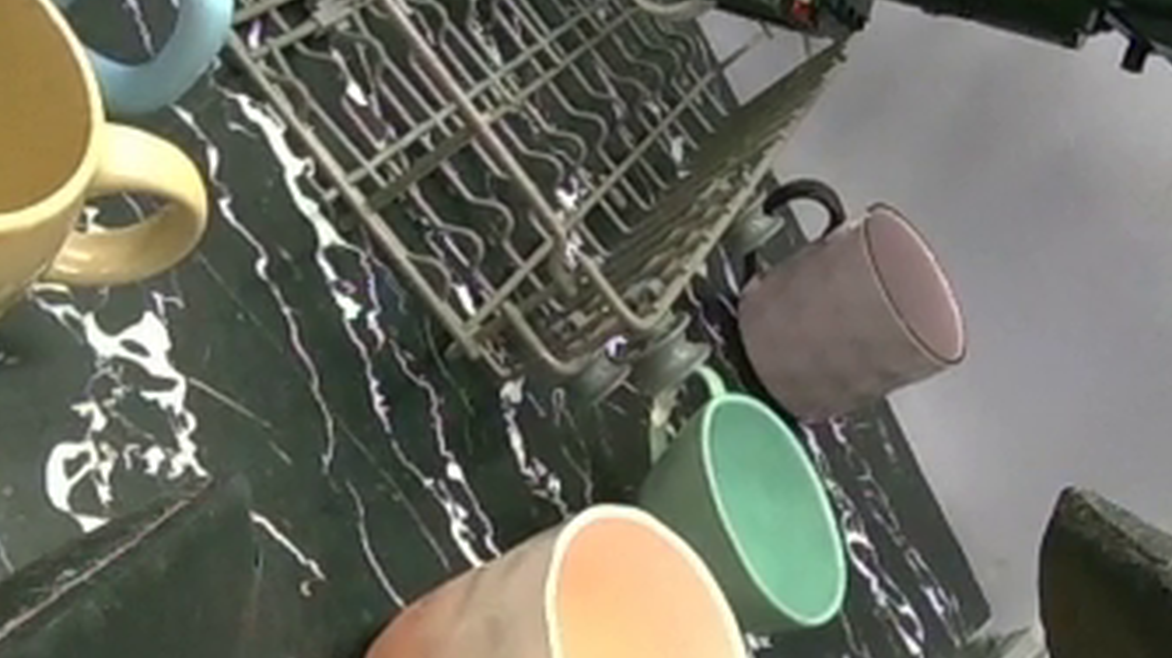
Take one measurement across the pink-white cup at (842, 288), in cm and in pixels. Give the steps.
Real size ≈ 11.1 cm
Edge pixels: (743, 335), (930, 247)
Size in pixels = √((930 − 743)² + (335 − 247)²) = 207 px
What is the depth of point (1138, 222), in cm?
76.5
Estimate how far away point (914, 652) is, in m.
0.71
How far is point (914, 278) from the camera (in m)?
0.71
